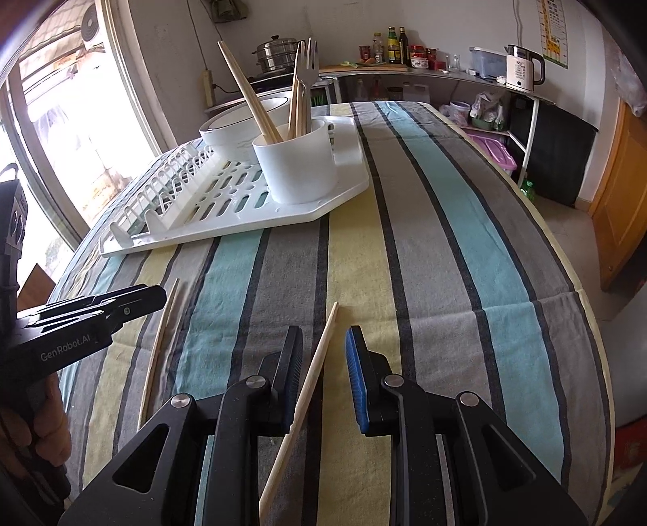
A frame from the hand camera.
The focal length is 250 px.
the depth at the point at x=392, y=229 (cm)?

~19.4 centimetres

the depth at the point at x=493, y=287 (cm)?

~14.4 centimetres

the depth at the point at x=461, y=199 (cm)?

~20.6 centimetres

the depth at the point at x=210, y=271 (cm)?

~19.8 centimetres

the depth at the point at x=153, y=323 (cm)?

~17.4 centimetres

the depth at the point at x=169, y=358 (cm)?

~15.0 centimetres

